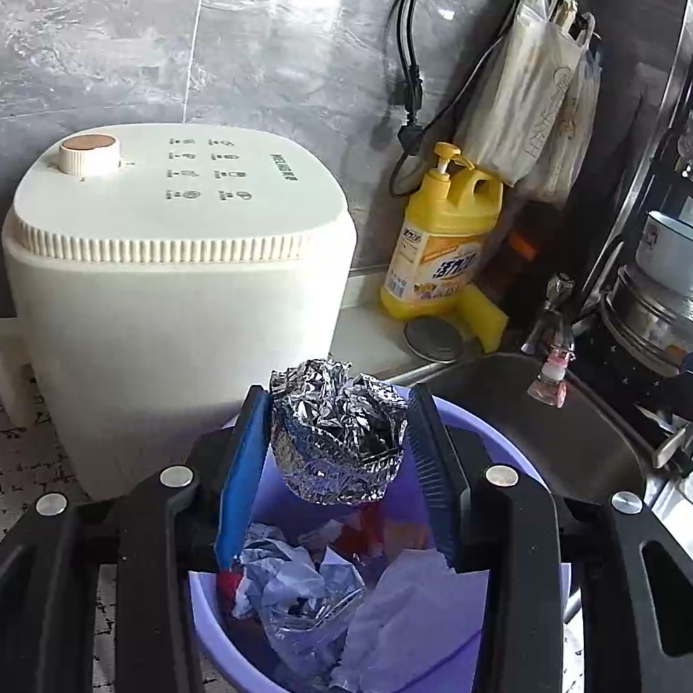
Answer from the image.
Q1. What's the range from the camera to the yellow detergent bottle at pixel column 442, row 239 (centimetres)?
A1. 51.4 centimetres

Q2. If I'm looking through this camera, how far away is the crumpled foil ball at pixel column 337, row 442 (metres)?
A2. 0.117 metres

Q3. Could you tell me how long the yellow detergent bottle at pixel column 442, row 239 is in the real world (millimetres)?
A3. 225 millimetres

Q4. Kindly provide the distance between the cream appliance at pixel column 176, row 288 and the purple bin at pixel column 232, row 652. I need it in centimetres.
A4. 15.0 centimetres

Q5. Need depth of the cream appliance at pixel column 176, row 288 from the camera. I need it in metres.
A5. 0.174 metres

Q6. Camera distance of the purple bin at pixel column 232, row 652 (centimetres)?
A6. 11.4 centimetres

